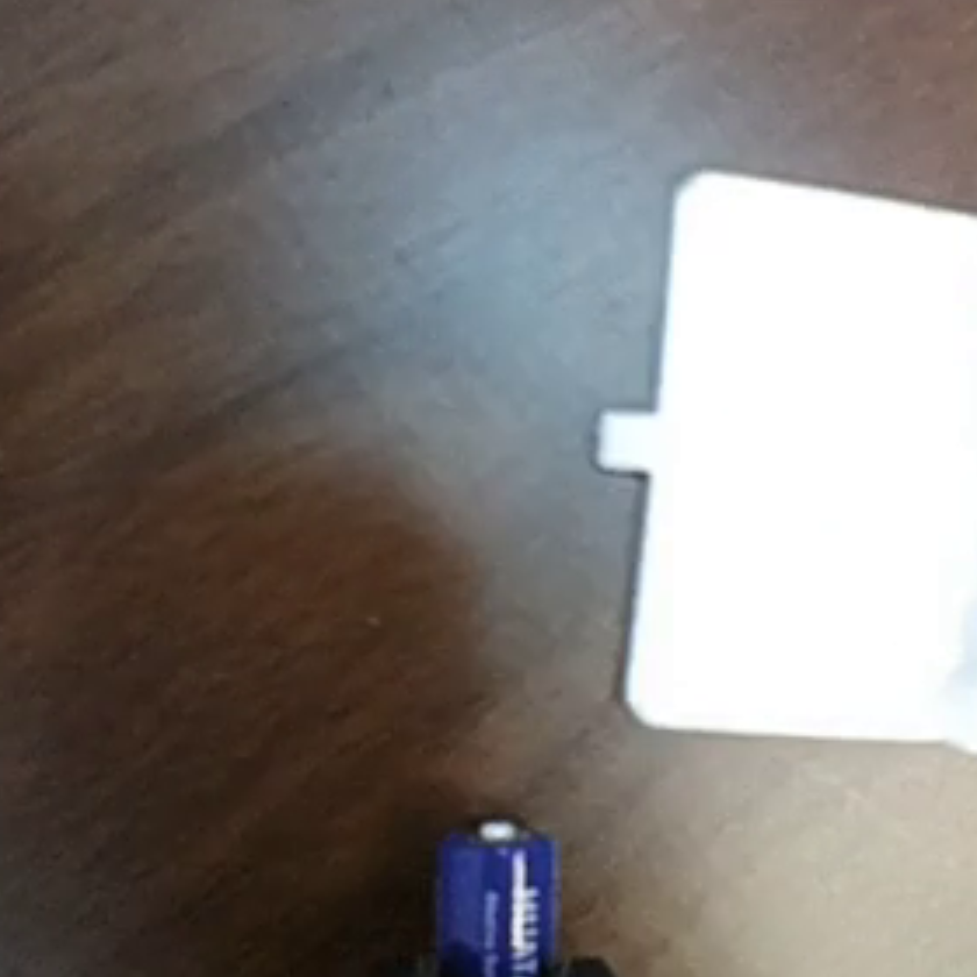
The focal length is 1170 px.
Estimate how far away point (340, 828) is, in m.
0.100
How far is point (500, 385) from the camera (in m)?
0.103
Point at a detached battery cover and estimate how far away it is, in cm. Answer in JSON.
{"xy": [842, 451], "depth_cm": 10.2}
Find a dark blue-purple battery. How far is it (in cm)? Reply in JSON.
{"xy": [493, 870], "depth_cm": 9.0}
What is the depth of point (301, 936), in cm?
9.9
